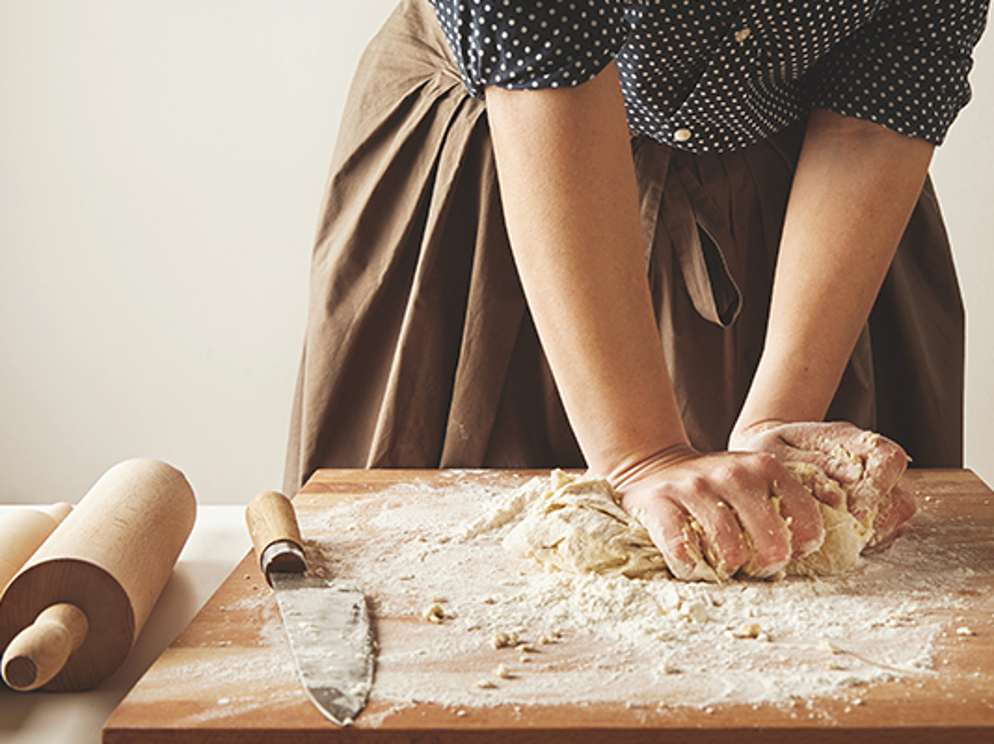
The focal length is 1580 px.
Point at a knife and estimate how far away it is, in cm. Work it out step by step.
Position in the image: (315, 612)
Edge pixels: (261, 493), (358, 713)
Apparent size = sqrt((358 - 261)^2 + (713 - 493)^2) = 240 px
Physical size ≈ 12.4 cm
Depth = focal length * physical size / apparent size = 1580 * 12.4 / 240 = 81.6 cm
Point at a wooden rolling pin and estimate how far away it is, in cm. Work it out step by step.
Position in the image: (95, 579)
Edge pixels: (19, 689), (172, 467)
Apparent size = sqrt((172 - 19)^2 + (689 - 467)^2) = 270 px
Physical size ≈ 13.7 cm
Depth = focal length * physical size / apparent size = 1580 * 13.7 / 270 = 80.2 cm
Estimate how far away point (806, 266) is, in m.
1.13
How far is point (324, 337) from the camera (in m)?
1.26
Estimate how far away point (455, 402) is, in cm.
119.8
